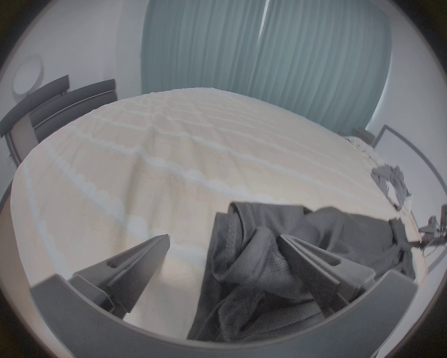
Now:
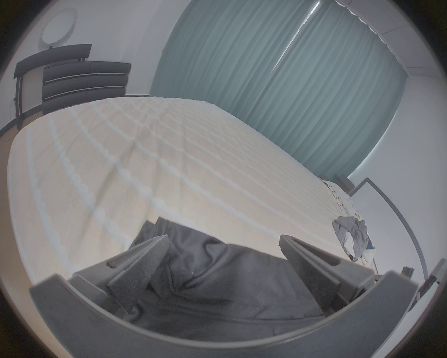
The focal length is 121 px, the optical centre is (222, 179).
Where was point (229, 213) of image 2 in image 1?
[296, 178]
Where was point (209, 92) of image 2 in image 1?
[202, 79]
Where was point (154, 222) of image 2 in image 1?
[225, 212]
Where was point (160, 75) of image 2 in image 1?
[147, 79]
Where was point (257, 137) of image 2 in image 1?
[269, 106]
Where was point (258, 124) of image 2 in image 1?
[262, 95]
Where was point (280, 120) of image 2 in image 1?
[284, 85]
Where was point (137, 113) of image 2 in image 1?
[142, 108]
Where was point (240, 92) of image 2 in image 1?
[233, 69]
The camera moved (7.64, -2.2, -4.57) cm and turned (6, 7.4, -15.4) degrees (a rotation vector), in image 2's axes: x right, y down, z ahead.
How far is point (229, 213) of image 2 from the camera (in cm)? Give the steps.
Same point in image 1: (296, 178)
Lens distortion: too large to triangulate
Depth ≈ 23.4 cm
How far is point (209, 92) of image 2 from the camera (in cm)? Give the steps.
Same point in image 1: (202, 79)
Lens distortion: too large to triangulate
Depth ≈ 137.8 cm
